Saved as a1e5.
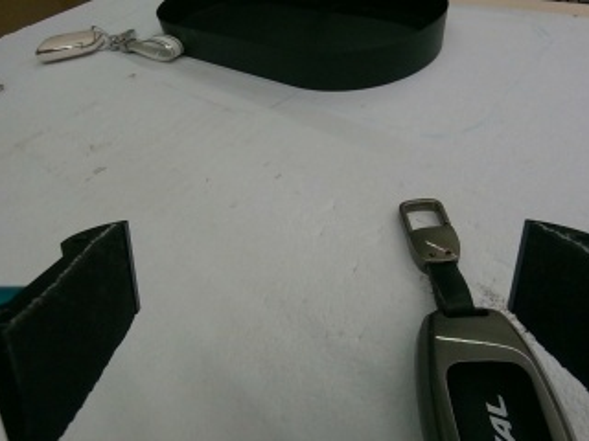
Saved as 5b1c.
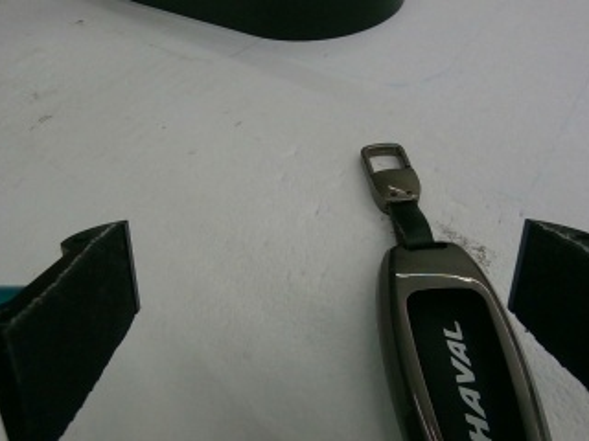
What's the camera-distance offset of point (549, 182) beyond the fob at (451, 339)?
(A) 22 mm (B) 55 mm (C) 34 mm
B

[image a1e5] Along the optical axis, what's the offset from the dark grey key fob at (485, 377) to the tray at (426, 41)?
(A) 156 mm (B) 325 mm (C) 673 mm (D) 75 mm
A

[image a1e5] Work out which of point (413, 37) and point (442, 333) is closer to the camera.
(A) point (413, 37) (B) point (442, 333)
B

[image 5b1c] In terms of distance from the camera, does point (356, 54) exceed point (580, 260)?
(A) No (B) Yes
B

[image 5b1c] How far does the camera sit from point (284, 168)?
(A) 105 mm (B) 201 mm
B

